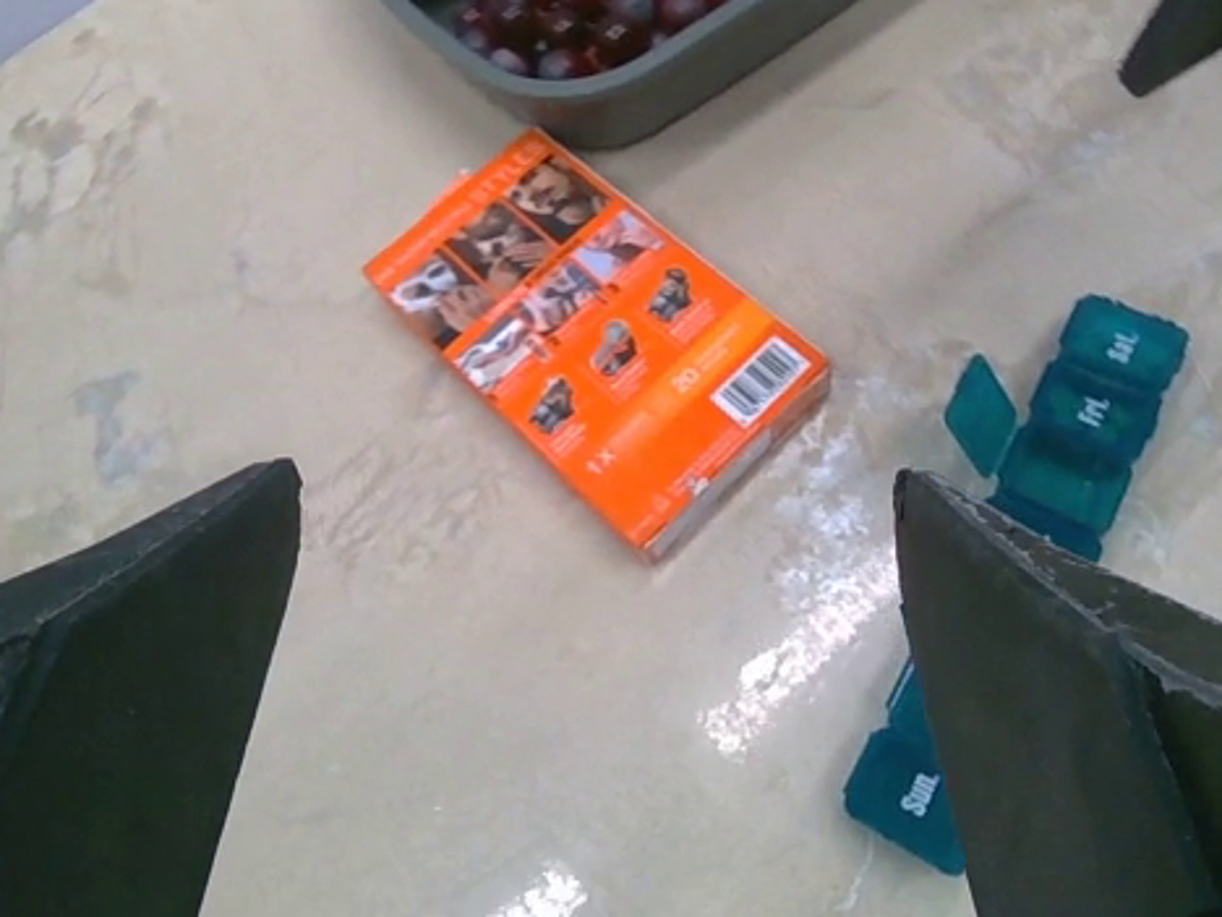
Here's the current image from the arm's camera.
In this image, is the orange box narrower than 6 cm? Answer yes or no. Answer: No.
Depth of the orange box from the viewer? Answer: Approximately 39.3 cm.
